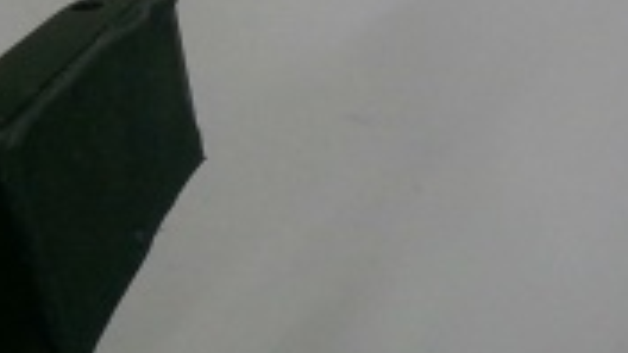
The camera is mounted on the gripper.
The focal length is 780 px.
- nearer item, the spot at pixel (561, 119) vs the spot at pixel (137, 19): The spot at pixel (137, 19).
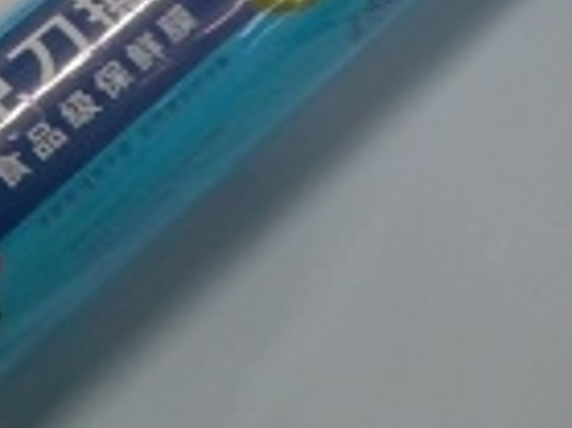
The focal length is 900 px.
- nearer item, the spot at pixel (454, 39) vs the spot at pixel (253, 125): The spot at pixel (253, 125).
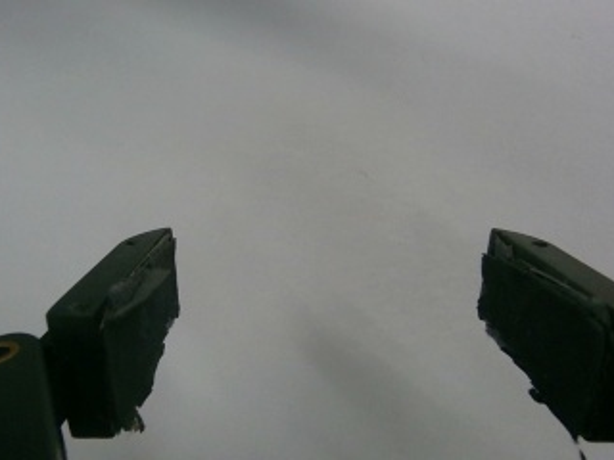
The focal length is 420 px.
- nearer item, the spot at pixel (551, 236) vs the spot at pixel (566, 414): The spot at pixel (566, 414).
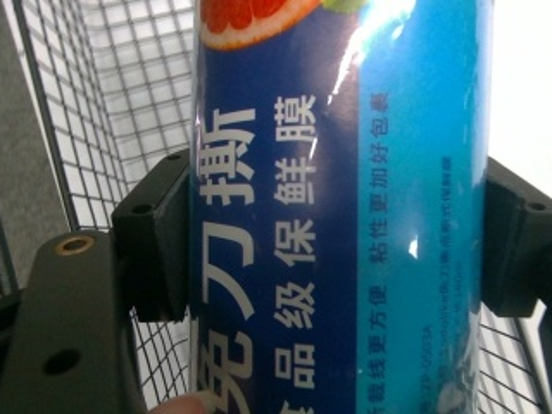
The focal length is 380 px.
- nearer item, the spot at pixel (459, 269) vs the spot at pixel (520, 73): The spot at pixel (459, 269).
